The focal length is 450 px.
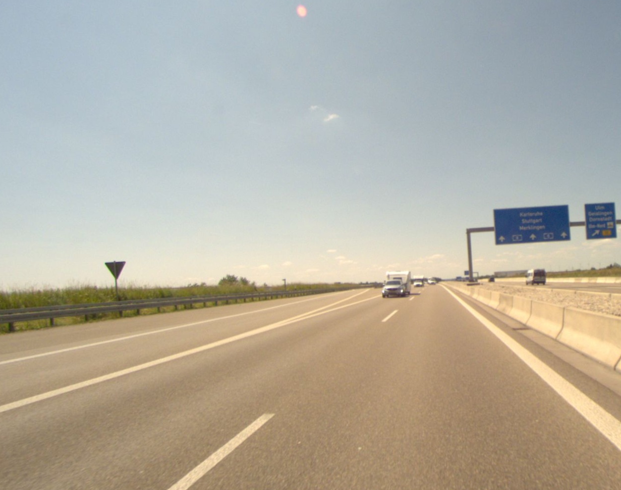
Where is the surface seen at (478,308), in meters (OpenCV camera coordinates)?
(8.64, 3.16, 21.63)

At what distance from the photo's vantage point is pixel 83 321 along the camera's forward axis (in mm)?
25259

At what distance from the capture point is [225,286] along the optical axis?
161ft

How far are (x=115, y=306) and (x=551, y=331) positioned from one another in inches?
1041

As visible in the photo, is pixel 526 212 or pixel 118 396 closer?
pixel 118 396

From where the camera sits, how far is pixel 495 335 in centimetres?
1136

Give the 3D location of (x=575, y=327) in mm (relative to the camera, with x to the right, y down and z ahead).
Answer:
(5513, 1678, 8263)

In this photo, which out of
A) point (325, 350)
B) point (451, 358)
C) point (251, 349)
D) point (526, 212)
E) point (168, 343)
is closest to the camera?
point (451, 358)

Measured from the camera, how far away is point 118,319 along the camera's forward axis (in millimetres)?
26471

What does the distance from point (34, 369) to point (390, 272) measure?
37.5m

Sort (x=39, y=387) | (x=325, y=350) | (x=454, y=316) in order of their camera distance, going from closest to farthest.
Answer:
1. (x=39, y=387)
2. (x=325, y=350)
3. (x=454, y=316)

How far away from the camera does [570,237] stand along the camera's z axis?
46.4 metres

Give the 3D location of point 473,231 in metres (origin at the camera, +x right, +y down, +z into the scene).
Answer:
(19.10, -1.76, 49.87)

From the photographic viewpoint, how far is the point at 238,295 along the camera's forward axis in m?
49.3

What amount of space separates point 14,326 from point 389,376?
18.8 meters

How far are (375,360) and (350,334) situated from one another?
4906mm

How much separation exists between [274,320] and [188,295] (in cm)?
2102

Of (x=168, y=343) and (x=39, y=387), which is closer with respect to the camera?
(x=39, y=387)

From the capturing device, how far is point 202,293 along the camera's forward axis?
4274 centimetres

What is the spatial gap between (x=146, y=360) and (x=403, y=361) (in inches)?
238

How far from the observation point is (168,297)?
37.6 meters

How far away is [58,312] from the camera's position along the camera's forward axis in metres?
23.4
